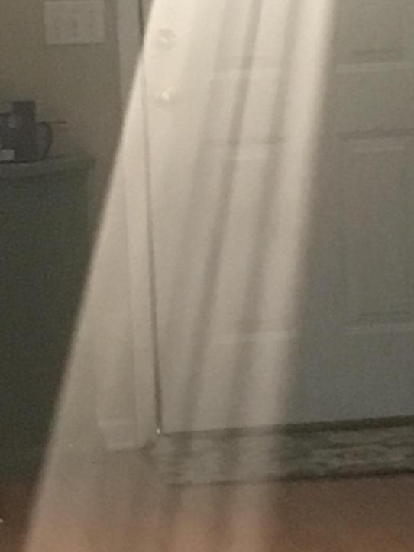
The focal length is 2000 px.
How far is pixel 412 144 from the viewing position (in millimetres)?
5720

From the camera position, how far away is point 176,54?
558 cm

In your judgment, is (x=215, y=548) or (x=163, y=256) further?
(x=163, y=256)

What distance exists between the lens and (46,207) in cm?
534

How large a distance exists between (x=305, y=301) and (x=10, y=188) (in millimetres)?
952

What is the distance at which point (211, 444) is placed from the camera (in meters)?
5.64

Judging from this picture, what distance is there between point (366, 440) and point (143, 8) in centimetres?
135

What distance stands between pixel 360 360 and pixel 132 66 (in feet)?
3.51

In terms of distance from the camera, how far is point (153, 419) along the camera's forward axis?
570 cm

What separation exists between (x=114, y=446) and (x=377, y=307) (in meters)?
0.86

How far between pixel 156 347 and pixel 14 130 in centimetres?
78

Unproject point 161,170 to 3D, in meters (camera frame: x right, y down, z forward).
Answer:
(-0.13, -0.30, 5.61)

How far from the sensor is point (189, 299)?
5.66m

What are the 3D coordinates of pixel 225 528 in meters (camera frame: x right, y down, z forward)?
(0.05, 0.62, 4.86)

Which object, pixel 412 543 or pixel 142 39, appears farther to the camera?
pixel 142 39

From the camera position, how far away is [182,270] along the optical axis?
565 cm

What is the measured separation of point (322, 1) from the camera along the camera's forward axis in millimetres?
5602

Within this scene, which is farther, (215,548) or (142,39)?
(142,39)

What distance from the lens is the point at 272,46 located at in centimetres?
561

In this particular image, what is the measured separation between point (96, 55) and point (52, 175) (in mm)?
434

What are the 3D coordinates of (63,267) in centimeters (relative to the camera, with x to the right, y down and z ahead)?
(-39, -2, 538)
